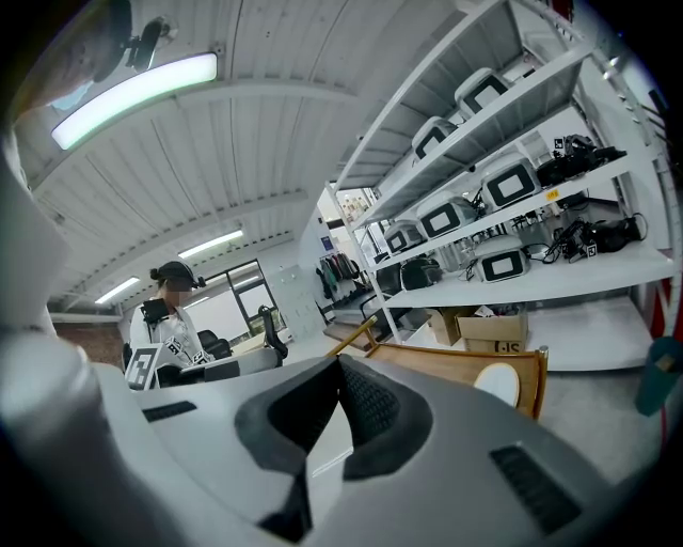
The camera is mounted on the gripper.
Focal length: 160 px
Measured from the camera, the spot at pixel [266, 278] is 4.199 meters away.
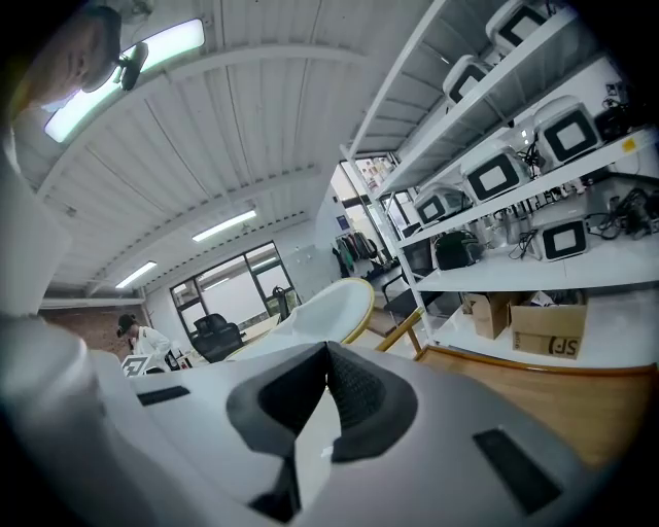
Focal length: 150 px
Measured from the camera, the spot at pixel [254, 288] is 4.166 meters away.
